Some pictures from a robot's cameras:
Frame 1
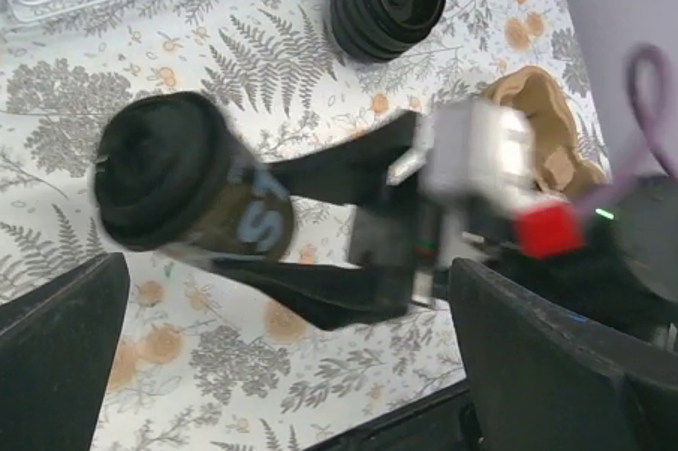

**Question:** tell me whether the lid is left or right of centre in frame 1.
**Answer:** left

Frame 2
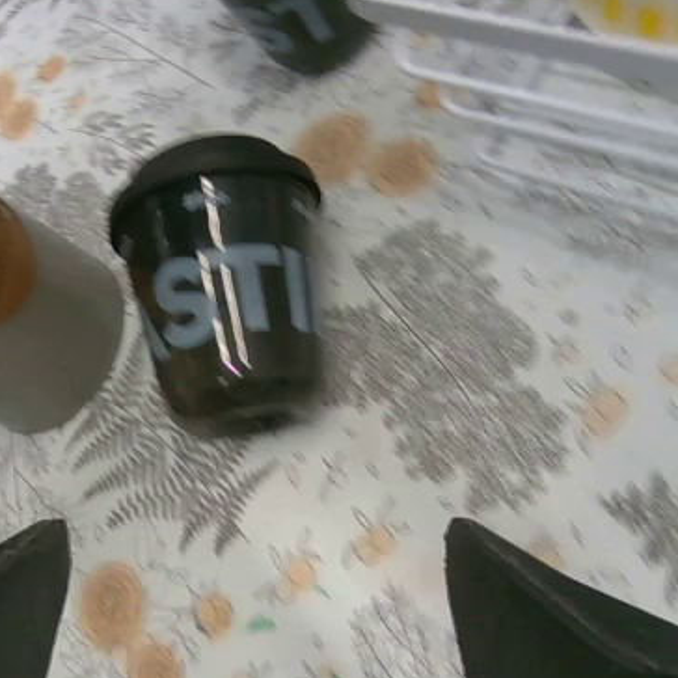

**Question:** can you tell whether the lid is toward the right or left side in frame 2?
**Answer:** left

